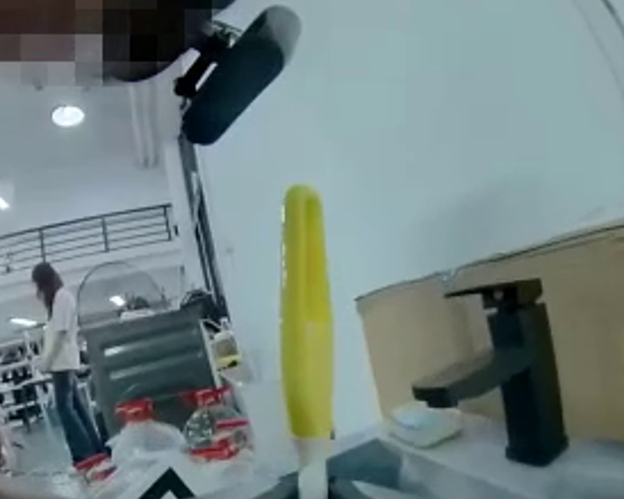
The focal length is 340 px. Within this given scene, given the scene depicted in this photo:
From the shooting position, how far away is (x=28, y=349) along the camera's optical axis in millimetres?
4309

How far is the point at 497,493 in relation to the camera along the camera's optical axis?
0.759ft

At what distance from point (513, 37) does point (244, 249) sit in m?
1.37

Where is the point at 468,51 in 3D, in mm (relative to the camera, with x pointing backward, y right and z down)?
(-444, 213, -285)

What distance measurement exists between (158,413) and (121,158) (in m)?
5.59

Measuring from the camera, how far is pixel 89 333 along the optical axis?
3.856 feet

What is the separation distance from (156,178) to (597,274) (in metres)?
6.34

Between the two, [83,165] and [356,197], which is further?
[83,165]

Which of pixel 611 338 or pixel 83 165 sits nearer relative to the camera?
pixel 611 338

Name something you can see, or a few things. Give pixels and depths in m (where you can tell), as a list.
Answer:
- black faucet [506,365]: 0.260 m
- yellow grip [306,311]

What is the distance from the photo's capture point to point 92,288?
4944mm

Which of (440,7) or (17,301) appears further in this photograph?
(17,301)

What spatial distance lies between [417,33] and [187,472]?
64.1 centimetres

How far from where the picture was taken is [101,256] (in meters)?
5.16

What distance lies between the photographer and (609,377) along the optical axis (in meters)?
0.27

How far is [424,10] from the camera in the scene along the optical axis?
0.50 m

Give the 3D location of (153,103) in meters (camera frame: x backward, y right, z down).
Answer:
(-4.710, -2.240, -2.141)

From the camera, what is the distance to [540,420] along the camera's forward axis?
0.26 m
